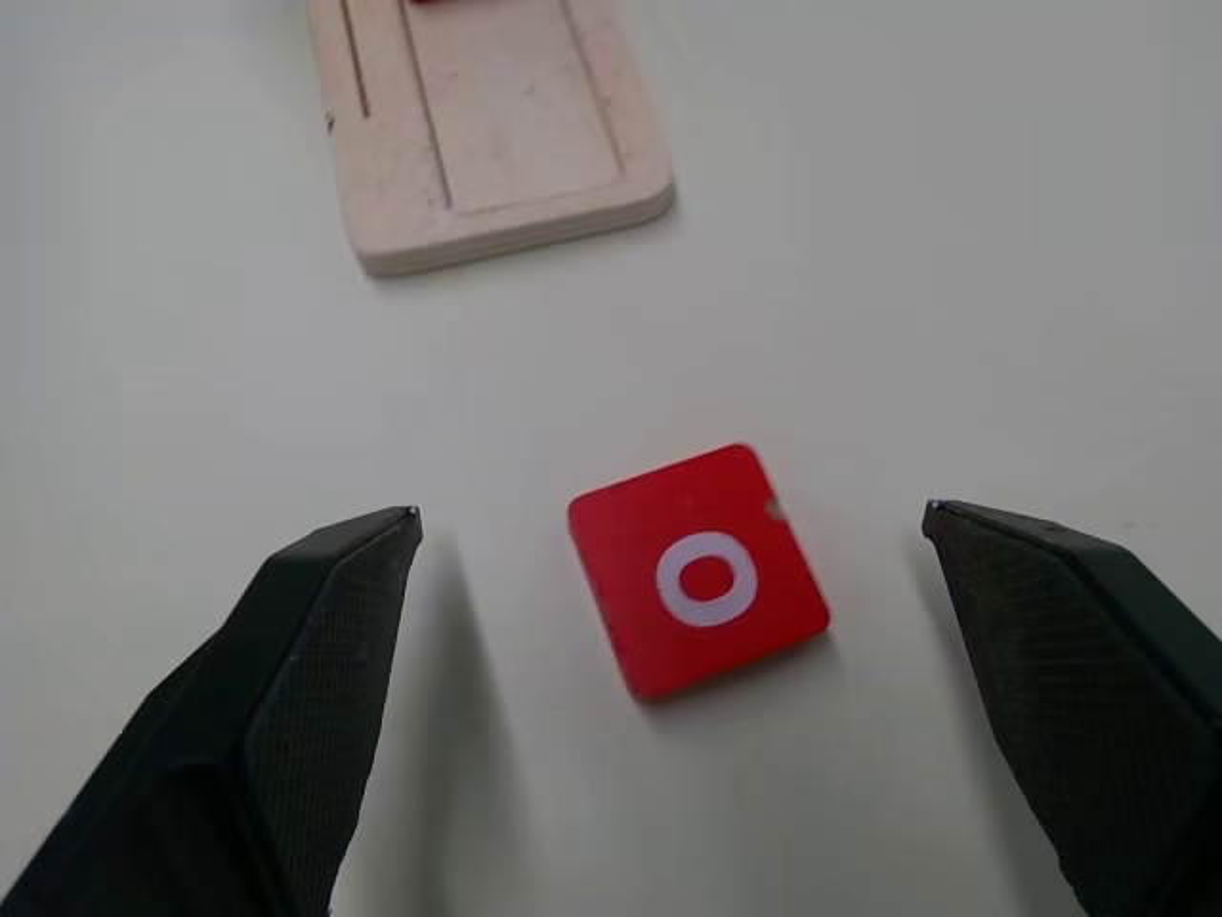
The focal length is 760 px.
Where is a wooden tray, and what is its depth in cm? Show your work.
Position in the image: (493, 125)
Opposite edges: (333, 141), (642, 82)
Size in pixels = sqrt((642 - 333)**2 + (141 - 82)**2) = 315 px
Physical size ~ 6.1 cm
Distance = focal length * physical size / size in pixels = 760 * 6.1 / 315 = 14.7 cm
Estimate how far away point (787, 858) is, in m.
0.105
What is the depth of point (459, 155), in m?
0.140
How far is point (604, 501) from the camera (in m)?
0.116
